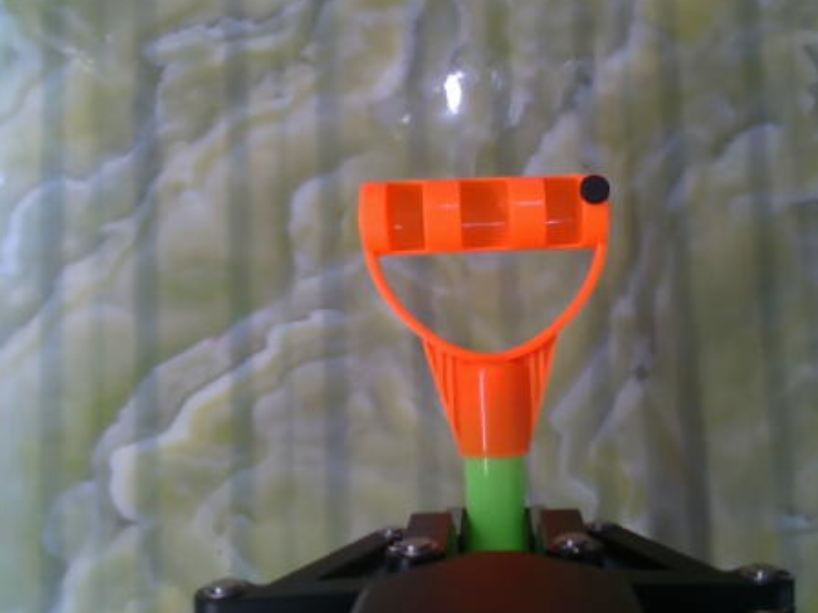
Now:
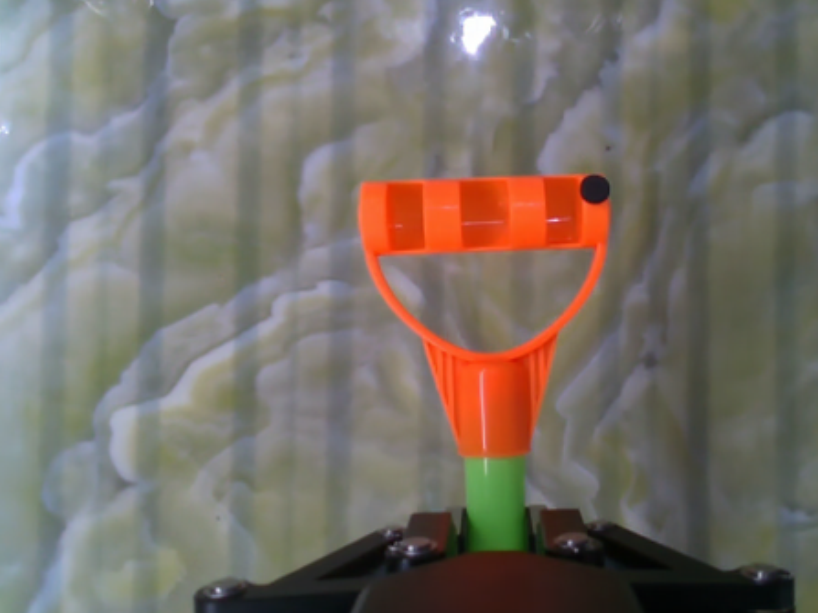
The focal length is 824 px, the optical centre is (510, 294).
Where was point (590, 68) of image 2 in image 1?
[565, 93]
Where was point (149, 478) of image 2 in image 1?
[149, 515]
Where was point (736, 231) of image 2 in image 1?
[716, 242]
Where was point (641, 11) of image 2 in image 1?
[611, 37]
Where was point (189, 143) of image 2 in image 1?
[180, 184]
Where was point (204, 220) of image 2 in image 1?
[196, 257]
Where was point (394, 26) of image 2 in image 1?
[374, 62]
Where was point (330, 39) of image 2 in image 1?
[313, 78]
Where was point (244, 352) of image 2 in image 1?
[240, 384]
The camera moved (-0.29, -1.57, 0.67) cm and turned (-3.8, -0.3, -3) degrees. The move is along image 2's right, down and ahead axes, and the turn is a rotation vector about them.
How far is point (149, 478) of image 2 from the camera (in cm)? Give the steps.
Match in image 1: (149, 515)
Lens distortion: small
With the camera's turn undone = (149, 515) rotated by (3.8, 0.3, 3) degrees = (150, 438)
Parallax in y = 438 - 478 = -40 px
Pixels from centre = 438 - 294 = 144 px
Depth = (focal length × move down - pixels from centre × move ahead) / parallax = (824 × (-1.57) - 144 × 0.67) / (-40) = (-1293.68 - 96.48) / (-40) = -1390.16 / (-40) = 34.8 cm
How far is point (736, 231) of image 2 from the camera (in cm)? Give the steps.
Match in image 1: (716, 242)
Lens distortion: small
With the camera's turn undone = (716, 242) rotated by (3.8, 0.3, 3) degrees = (726, 198)
Parallax in y = 198 - 231 = -33 px
Pixels from centre = 198 - 294 = -96 px
Depth = (focal length × move down - pixels from centre × move ahead) / parallax = (824 × (-1.57) - (-96) × 0.67) / (-33) = (-1293.68 - (-64.32)) / (-33) = -1229.36 / (-33) = 37.3 cm
